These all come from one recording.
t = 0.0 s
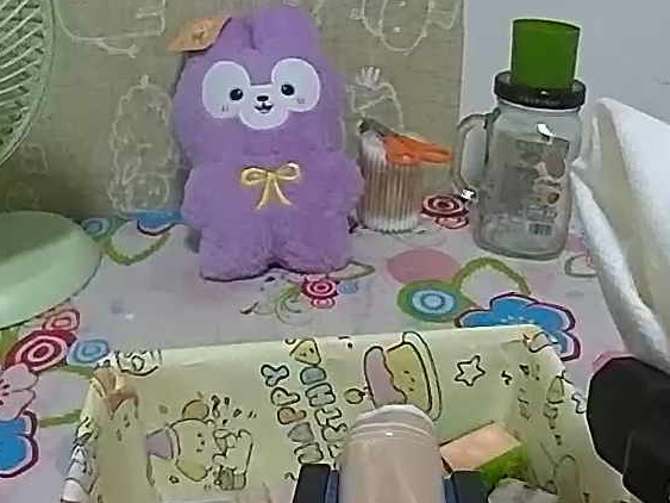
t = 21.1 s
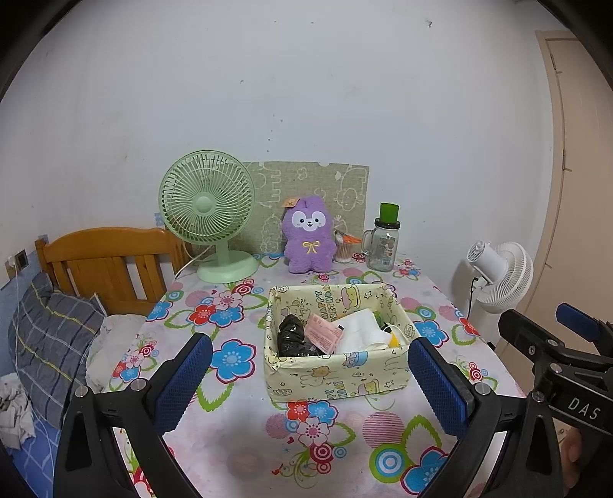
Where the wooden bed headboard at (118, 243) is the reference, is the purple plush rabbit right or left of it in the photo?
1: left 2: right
2

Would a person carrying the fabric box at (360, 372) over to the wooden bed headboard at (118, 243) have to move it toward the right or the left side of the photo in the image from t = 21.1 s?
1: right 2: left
2

